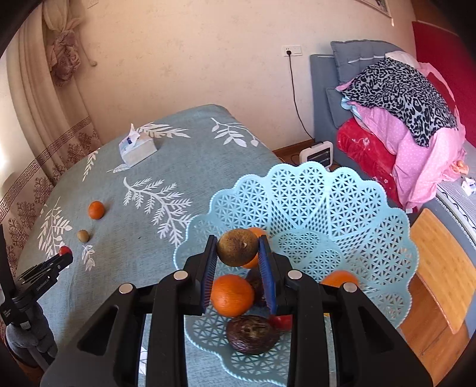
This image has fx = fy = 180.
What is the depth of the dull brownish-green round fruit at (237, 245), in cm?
11.8
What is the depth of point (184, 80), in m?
1.002
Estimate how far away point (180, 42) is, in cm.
82.5
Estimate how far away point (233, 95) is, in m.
1.165
